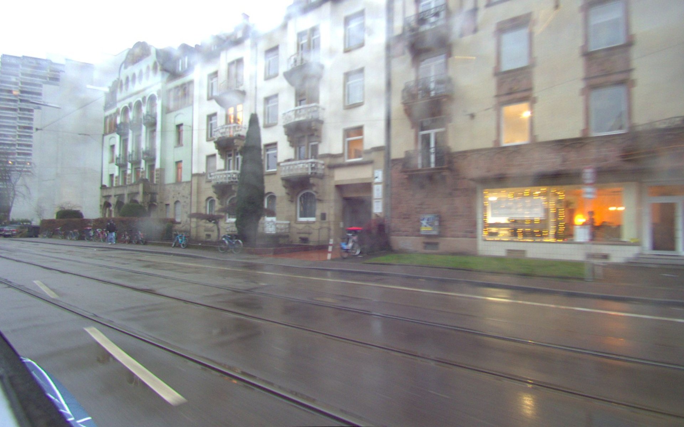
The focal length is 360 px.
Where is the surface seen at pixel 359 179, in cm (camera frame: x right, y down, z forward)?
(136, -186, 2103)

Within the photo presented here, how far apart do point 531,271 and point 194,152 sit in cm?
2879

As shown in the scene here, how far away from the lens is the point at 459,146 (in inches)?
703

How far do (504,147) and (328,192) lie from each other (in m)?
10.3

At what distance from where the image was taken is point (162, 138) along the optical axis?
34895 millimetres

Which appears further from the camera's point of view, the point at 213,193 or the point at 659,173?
the point at 213,193

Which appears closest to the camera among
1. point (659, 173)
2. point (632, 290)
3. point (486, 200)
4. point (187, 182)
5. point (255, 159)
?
point (632, 290)

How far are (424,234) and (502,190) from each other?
4.28 m

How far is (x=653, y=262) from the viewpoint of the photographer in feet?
41.6

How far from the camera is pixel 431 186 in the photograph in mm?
18694

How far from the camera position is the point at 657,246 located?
1380cm

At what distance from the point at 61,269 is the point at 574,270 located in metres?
16.4

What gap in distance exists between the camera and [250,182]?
62.6ft

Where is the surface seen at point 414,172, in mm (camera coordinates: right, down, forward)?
(3989, -1988, 18286)

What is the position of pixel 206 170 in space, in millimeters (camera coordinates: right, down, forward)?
(-11431, -3580, 31110)

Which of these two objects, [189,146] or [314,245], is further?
[189,146]

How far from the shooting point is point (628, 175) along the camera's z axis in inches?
546

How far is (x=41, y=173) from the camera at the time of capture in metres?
61.8

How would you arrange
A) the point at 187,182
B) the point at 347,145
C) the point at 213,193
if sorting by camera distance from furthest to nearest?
the point at 187,182 → the point at 213,193 → the point at 347,145

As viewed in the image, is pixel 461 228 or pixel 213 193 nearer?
pixel 461 228

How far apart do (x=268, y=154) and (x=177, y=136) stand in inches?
512

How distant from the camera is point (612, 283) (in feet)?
31.4

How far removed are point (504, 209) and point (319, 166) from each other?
11039 millimetres
